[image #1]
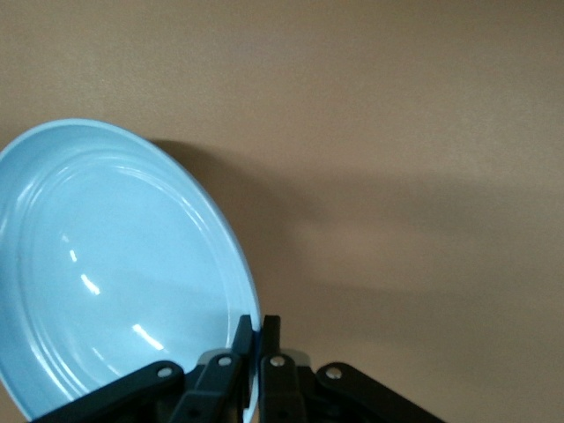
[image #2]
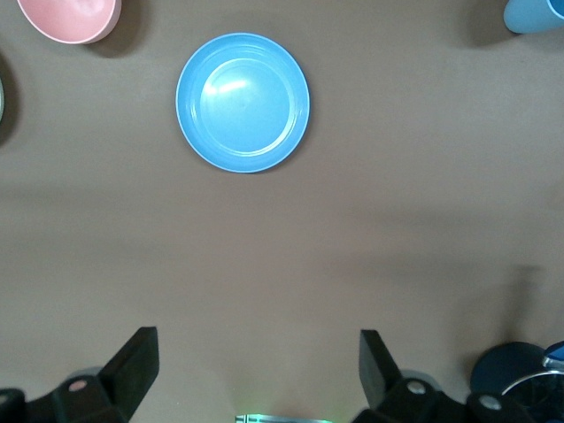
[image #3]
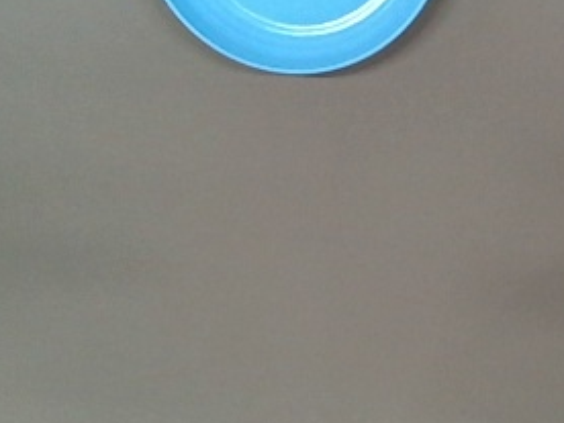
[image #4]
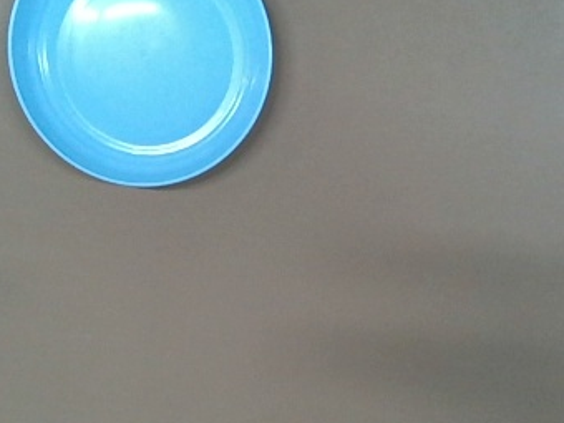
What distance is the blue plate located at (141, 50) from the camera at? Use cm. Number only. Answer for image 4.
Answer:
49.2
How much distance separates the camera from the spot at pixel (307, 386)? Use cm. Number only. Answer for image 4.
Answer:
55.7
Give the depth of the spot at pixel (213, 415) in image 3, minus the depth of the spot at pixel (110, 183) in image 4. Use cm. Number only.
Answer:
12.2
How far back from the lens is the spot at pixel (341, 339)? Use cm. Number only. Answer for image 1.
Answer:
23.3
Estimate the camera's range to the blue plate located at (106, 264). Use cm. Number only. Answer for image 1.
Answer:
17.2
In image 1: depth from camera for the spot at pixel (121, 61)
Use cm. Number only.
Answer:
20.2
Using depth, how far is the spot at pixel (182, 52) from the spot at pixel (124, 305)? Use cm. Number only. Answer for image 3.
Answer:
19.7
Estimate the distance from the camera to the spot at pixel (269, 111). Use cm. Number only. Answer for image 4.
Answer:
51.1
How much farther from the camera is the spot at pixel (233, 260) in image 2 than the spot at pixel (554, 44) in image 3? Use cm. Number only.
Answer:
8.0
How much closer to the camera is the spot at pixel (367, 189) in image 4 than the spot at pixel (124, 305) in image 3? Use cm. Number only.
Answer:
9.9
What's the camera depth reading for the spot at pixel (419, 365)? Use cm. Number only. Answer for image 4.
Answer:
55.7
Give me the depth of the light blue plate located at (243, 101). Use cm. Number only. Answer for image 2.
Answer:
51.9
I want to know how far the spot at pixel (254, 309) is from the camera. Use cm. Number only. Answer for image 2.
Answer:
60.8
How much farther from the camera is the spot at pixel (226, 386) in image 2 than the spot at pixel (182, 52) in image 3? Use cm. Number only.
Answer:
9.2
